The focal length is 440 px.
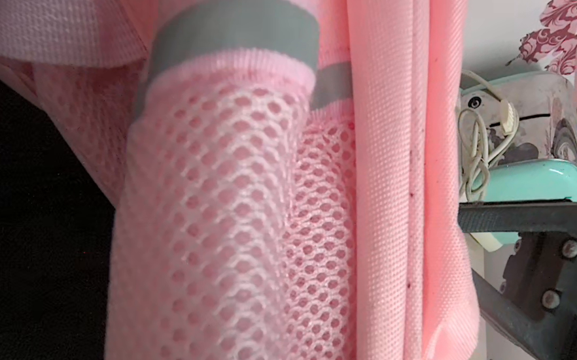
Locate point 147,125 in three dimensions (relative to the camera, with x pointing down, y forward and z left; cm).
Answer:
(-0.8, 7.7, 2.2)

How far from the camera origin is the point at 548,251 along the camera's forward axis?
171 millimetres

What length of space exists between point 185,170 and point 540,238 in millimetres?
166

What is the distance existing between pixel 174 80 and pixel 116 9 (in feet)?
0.196

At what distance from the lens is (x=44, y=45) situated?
12.3 centimetres

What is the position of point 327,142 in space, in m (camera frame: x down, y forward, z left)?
(-0.007, 0.090, -0.008)

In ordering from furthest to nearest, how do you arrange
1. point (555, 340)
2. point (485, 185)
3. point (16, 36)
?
1. point (485, 185)
2. point (555, 340)
3. point (16, 36)

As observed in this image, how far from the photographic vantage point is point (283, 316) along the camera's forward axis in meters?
0.076

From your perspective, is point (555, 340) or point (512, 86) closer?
point (555, 340)

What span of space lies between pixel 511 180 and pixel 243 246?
23.04 inches

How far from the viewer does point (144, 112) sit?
78 millimetres

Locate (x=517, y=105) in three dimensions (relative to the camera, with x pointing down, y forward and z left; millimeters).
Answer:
(-96, 598, -322)

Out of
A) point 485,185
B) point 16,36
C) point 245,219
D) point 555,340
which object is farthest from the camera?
point 485,185

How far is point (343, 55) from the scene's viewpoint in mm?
93

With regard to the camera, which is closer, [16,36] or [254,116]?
[254,116]

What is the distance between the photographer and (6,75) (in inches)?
5.21

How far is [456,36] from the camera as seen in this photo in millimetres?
104

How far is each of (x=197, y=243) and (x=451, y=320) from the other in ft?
0.225

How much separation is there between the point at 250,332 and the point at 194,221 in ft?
0.061

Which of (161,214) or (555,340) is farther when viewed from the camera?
(555,340)

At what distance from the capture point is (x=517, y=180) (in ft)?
1.850

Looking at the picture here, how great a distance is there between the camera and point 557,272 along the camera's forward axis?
163mm
